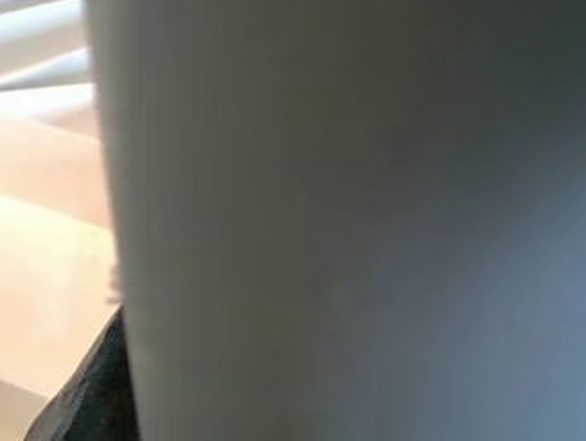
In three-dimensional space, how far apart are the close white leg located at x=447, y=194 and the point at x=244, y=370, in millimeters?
23 mm

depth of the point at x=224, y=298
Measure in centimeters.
6.1 cm

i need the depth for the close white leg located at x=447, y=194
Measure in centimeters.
5.3 cm

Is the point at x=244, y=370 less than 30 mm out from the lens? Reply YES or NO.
NO

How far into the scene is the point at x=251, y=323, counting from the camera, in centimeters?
6.0 cm

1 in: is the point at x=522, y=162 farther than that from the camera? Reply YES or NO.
YES

